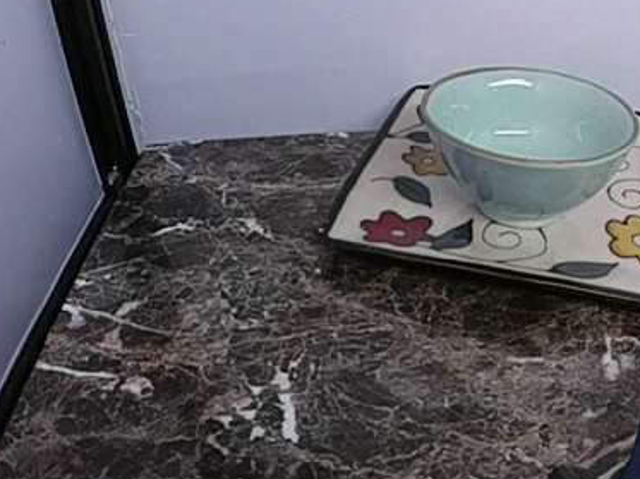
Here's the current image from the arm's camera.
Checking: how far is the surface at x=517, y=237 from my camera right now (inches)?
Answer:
12.2 inches.
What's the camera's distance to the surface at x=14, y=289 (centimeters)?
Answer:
34.0 centimeters.
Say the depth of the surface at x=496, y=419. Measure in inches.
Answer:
9.2 inches.
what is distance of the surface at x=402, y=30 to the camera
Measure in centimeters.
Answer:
43.2 centimeters.
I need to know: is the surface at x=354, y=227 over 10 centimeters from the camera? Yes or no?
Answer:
Yes.
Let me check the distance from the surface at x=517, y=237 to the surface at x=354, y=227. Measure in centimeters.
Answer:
9.0 centimeters.
